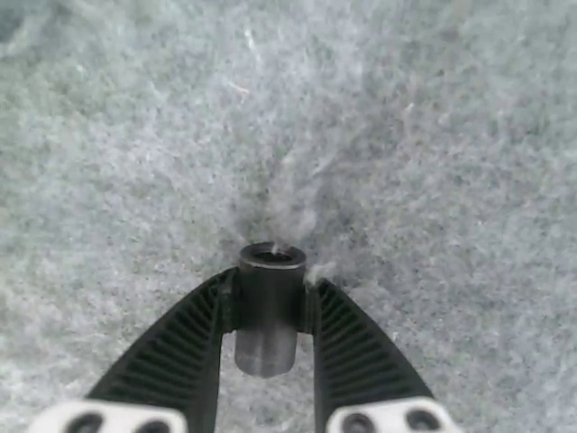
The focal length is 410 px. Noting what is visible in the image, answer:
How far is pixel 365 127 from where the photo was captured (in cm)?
12.3

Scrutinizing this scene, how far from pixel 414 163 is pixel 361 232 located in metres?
0.027

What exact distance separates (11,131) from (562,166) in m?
0.168

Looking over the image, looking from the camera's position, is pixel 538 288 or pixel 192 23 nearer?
pixel 192 23

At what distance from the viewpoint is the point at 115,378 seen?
0.269 feet

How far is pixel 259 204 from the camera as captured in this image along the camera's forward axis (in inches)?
5.01

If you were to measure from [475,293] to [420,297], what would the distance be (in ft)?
0.060

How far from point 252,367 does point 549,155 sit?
0.364 ft

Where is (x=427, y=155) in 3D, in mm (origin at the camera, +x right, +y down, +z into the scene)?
(40, -19, 125)

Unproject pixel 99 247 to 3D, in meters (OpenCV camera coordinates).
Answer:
(-0.062, 0.010, 0.129)

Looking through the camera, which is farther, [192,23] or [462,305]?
[462,305]

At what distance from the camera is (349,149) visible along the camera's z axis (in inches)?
4.88

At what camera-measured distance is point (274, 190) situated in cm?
12.6

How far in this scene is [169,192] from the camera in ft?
0.413

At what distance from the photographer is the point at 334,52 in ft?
0.386

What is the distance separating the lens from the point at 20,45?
4.53 inches

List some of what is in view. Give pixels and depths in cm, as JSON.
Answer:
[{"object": "dark sleeve", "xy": [268, 335], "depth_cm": 11.6}]
